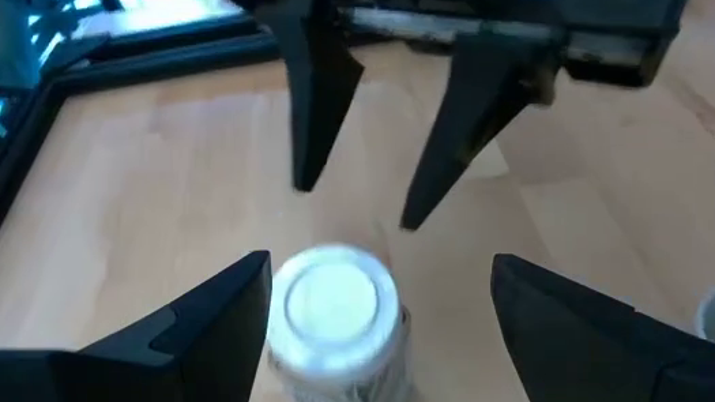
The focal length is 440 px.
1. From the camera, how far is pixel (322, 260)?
15.3 cm.
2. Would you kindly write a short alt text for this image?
Dark gripper fingers surround a small container with a pale lid on a light wooden surface.
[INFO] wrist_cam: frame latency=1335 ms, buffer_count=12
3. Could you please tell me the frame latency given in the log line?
1335 ms
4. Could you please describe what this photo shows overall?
The photo looks down at a light wooden surface, with a small container with a pale, round top near the lower middle. Dark gripper parts reach in from the lower left and lower right, and two more dark, tapered fingers point down from the top. A black frame-like edge crosses the upper left, and part of a pale object shows at the right edge.
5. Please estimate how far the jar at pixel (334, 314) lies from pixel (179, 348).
8.3 cm.
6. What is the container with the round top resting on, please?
It is resting on a light wooden surface.
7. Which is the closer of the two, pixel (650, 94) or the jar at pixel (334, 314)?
The jar at pixel (334, 314).
